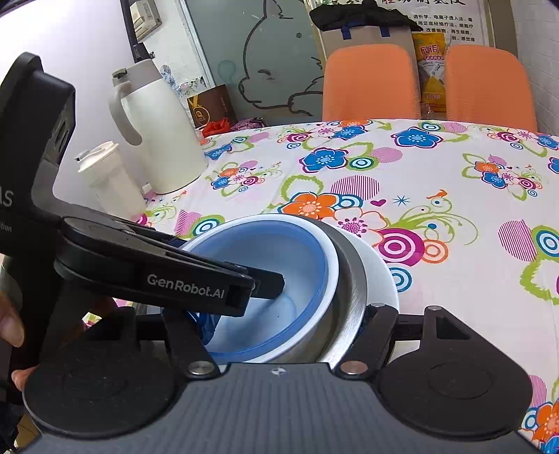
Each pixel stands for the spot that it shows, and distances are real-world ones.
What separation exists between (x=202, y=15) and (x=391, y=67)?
138.6 cm

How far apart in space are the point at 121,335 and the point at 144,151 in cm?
43.5

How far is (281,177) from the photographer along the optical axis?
39.2 cm

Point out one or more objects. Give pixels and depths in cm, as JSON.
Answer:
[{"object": "white thermos jug", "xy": [157, 133], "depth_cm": 40.4}, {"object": "small white bottle", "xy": [108, 175], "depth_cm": 35.6}]

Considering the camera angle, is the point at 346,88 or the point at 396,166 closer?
the point at 396,166

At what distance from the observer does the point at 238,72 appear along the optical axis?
1.512 meters

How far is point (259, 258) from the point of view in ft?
0.560

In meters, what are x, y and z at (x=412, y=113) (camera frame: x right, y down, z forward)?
(0.443, -0.385, 0.734)

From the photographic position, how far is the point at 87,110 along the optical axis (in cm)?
48.4

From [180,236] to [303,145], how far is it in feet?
0.897

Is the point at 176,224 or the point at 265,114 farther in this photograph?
the point at 265,114

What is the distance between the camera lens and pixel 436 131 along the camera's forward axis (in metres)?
0.391

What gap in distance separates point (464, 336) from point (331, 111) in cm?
97.8

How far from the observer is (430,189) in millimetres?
276

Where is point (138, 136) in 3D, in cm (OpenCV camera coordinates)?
(-23.6, -15.4, 37.1)

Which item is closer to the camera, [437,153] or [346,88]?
[437,153]

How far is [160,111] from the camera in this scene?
39.3cm

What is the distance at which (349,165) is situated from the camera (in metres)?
0.368
